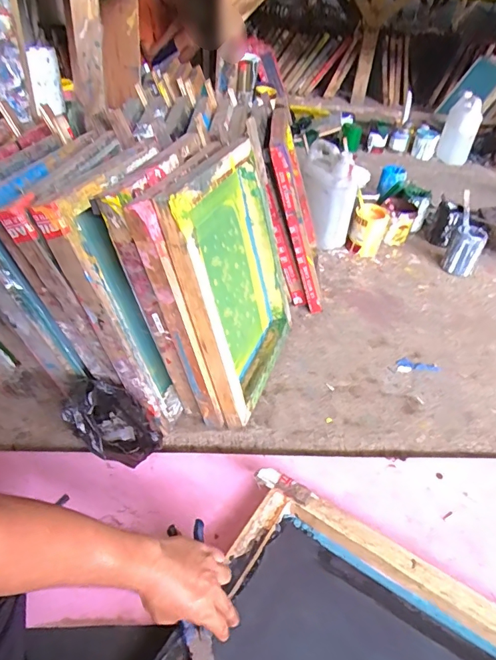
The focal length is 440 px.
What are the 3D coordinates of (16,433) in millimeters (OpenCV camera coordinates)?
(-426, 191, 804)

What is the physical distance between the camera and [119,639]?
58.1 centimetres

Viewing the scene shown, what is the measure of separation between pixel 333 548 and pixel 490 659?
0.759ft

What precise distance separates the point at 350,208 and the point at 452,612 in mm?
1050

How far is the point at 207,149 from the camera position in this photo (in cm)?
82.8

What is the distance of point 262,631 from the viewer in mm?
618

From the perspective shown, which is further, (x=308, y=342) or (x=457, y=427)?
(x=308, y=342)

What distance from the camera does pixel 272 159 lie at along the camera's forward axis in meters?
0.919

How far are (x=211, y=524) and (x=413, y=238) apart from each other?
3.958 ft

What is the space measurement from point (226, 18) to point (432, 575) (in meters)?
2.019

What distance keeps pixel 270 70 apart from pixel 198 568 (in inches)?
97.38

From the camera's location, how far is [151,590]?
1.621ft

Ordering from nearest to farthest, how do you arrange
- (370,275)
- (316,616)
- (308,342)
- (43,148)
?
(316,616) < (43,148) < (308,342) < (370,275)

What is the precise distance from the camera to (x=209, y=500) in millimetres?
730

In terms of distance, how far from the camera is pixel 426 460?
823 mm

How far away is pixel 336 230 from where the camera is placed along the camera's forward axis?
4.450 feet

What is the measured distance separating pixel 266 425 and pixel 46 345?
0.434 meters

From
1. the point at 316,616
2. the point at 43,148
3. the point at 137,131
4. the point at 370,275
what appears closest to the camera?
the point at 316,616

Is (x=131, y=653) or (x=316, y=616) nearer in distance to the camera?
(x=131, y=653)

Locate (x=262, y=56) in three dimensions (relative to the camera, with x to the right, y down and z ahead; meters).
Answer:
(0.075, -1.435, 2.293)

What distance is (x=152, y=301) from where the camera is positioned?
2.337 ft

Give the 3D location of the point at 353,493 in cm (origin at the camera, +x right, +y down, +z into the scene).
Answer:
(18.3, 28.5, 76.0)

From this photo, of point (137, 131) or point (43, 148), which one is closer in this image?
point (43, 148)
